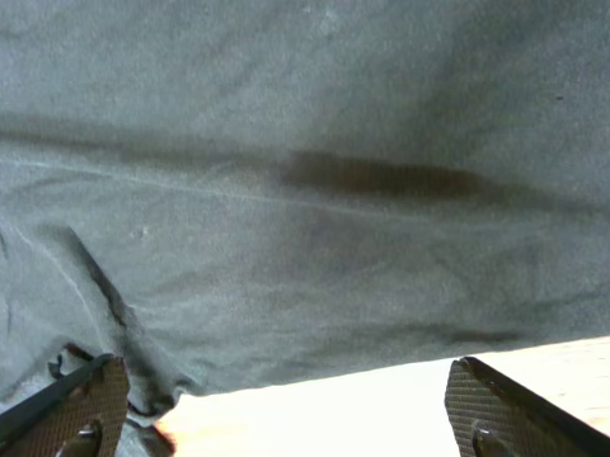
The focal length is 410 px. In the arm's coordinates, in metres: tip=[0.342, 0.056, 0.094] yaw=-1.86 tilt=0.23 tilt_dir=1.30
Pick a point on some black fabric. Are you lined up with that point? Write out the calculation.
Black fabric: at (254, 192)
Spot straight below the gripper: (338, 211)
Offset right in the picture ≈ -0.040 m
Offset up in the picture ≈ 0.006 m
Picture right, in the arm's axes = (cos(yaw), sin(yaw)) = (cos(-1.86), sin(-1.86)) = (-0.285, -0.958)
Picture up, in the arm's axes = (-sin(yaw), cos(yaw)) = (0.958, -0.285)
Move = offset right × picture right + offset up × picture up = -0.040 × (-0.285, -0.958) + 0.006 × (0.958, -0.285) = (0.017, 0.037) m
Target = tip + move = (0.342, 0.056) + (0.017, 0.037) = (0.359, 0.093) m
Length of the move = √(0.017² + 0.037²) = 0.041 m
Lined up (within 0.02 m)? 0.041 ≥ 0.02, so no
